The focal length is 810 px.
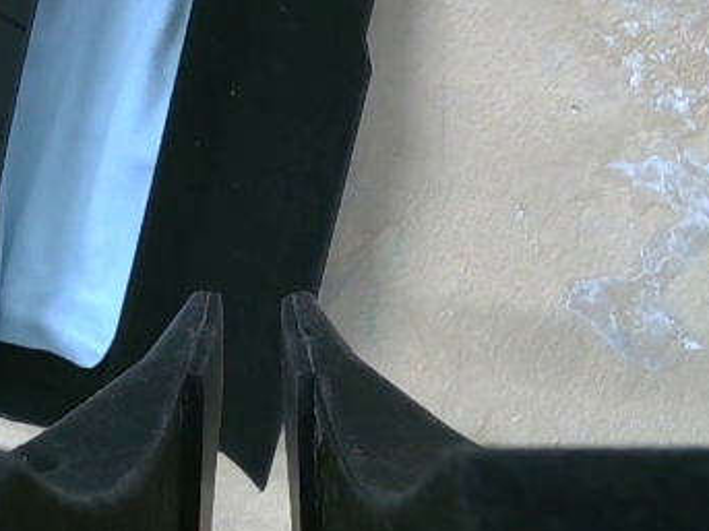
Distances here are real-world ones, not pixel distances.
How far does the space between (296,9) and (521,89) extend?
6.7 centimetres

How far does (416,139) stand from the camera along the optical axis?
0.233m

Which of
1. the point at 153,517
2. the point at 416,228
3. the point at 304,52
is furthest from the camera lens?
the point at 416,228

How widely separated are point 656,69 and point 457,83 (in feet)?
0.176

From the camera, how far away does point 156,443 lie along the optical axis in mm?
80

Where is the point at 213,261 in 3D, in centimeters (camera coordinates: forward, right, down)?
(22.2, -3.9, -0.1)

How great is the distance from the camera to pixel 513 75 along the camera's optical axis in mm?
232

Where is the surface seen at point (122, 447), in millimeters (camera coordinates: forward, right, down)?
(78, -23, 18)

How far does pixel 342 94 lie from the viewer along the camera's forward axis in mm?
201

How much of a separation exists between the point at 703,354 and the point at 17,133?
0.204 metres

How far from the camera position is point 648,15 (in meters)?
0.230

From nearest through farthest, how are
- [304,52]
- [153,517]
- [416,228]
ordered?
[153,517] < [304,52] < [416,228]

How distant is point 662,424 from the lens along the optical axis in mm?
236

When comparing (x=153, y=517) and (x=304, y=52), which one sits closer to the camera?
(x=153, y=517)

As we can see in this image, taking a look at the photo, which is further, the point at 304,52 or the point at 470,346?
the point at 470,346

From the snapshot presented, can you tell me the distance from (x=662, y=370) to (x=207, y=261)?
12.9cm

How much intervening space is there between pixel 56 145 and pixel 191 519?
0.169 meters

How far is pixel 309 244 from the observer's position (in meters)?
0.202

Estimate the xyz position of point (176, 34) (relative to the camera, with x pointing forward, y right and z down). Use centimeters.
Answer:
(22.4, -5.1, -6.6)

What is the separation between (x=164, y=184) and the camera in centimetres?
22.4

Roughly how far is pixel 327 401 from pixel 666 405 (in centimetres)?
16.8

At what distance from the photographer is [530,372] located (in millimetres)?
236

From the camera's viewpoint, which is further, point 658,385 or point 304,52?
point 658,385
